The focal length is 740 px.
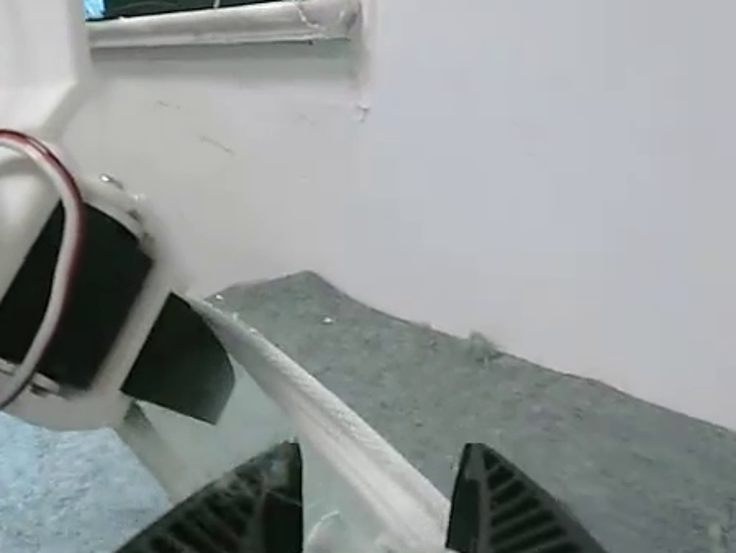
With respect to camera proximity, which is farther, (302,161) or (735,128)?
(302,161)

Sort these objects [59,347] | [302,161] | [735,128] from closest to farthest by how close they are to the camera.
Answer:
1. [59,347]
2. [735,128]
3. [302,161]

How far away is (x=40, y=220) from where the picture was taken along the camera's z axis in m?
0.147

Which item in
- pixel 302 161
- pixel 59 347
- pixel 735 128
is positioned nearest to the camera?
pixel 59 347

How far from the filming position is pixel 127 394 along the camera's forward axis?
0.561 feet

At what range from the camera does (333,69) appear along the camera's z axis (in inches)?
28.04

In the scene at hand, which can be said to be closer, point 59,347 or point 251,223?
point 59,347

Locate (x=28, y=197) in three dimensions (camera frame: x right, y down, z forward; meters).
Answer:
(-0.066, -0.015, 0.145)

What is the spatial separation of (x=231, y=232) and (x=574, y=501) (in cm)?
59.4

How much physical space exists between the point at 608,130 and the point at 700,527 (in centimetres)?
26.5

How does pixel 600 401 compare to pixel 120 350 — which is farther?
pixel 600 401

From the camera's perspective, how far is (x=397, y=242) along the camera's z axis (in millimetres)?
703

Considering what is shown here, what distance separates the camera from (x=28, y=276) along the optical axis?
0.149 metres

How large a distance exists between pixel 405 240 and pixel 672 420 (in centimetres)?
28.6

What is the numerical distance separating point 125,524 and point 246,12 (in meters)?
0.516

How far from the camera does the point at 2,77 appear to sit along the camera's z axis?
0.169m

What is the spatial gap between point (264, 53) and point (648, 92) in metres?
0.424

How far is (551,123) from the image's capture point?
0.551 meters

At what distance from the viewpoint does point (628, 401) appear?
1.757 feet

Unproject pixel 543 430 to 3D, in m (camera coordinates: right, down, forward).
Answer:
(0.120, 0.106, 0.504)

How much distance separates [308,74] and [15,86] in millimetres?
593

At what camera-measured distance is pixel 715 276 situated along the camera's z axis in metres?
0.488

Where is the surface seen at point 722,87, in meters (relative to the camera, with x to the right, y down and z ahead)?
(0.215, -0.114, 0.459)
